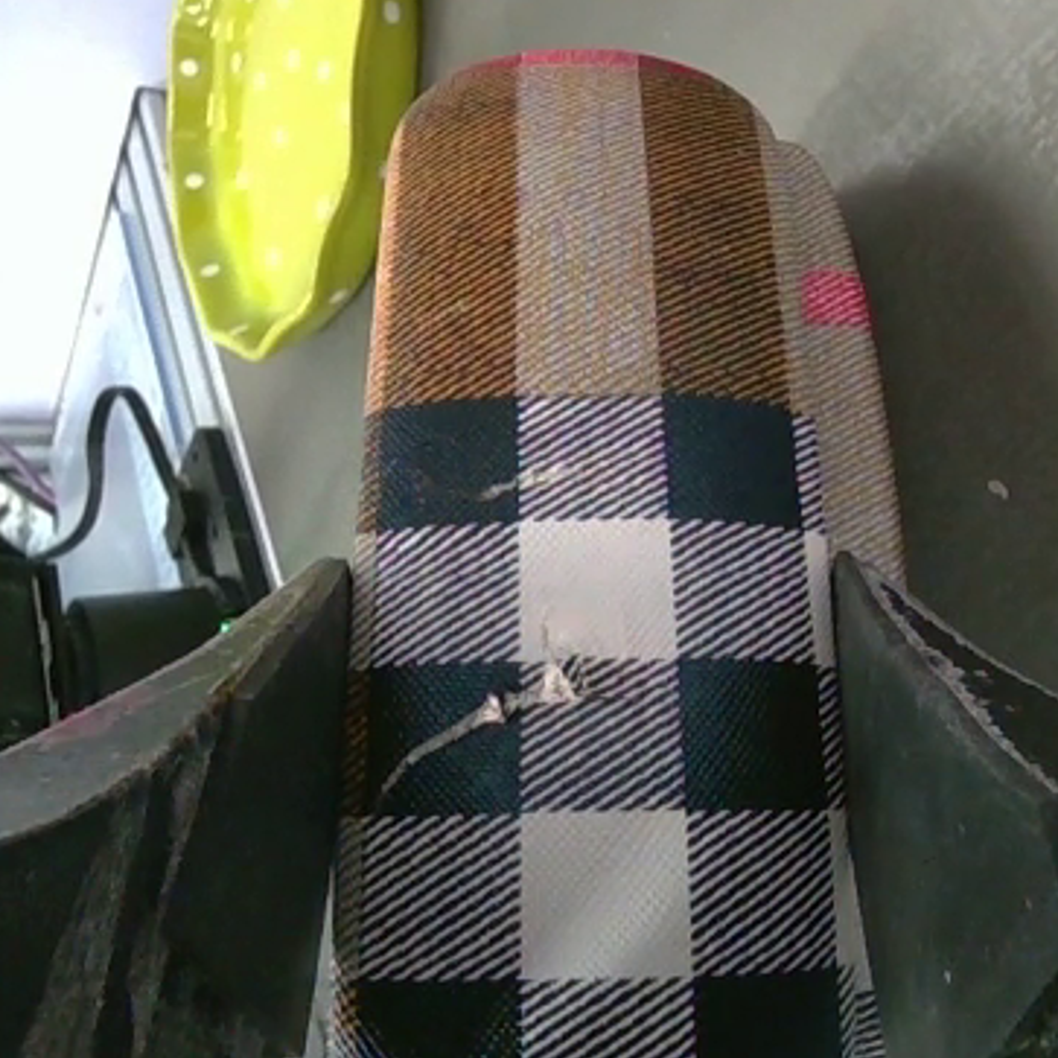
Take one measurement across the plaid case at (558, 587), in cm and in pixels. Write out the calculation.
Physical size ≈ 5.5 cm
Opposite edges: (355, 584), (824, 592)
Size in pixels = sqrt((824 - 355)^2 + (592 - 584)^2) = 469 px
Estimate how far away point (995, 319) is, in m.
0.190
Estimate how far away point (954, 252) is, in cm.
19.7
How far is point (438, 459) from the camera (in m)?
0.137
